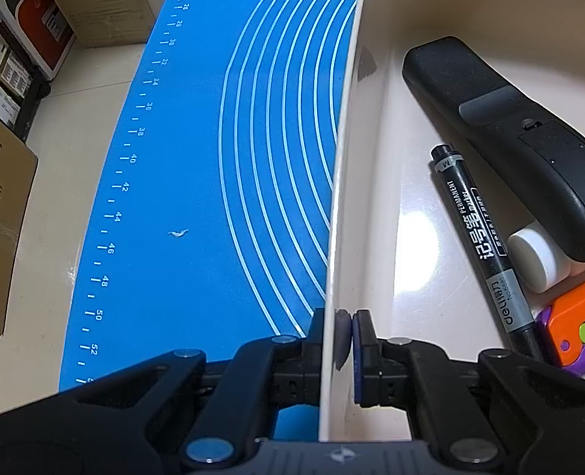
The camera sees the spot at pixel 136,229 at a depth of 24.9 cm.
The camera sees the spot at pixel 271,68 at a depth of 27.8 cm.
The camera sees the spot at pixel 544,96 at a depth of 24.8 cm.
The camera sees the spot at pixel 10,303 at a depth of 74.7 cm.
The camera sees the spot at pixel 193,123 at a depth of 27.0 cm.
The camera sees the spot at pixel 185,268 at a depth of 23.7 cm.
